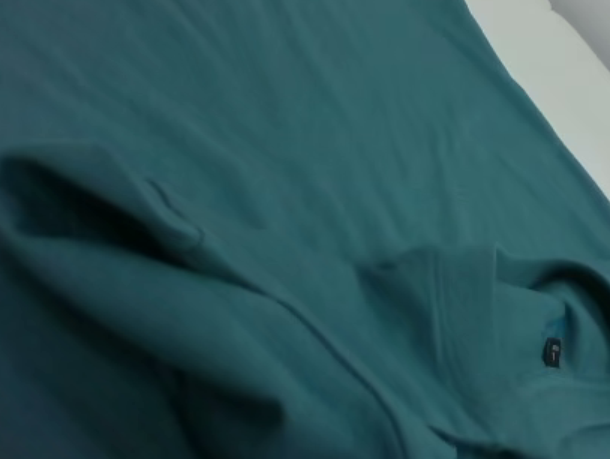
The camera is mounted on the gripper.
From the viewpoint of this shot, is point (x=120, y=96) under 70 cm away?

Yes.

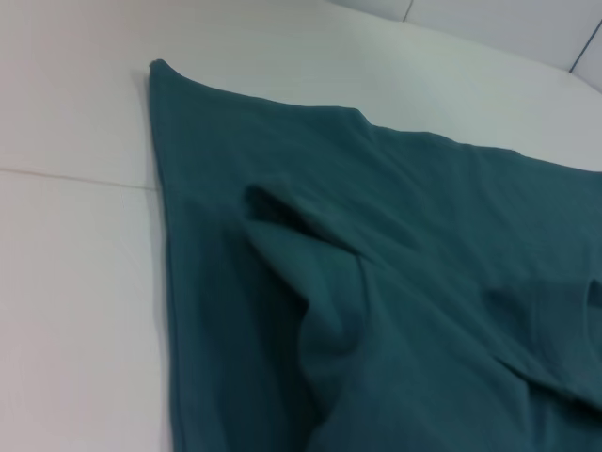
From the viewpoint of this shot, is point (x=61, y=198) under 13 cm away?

No.

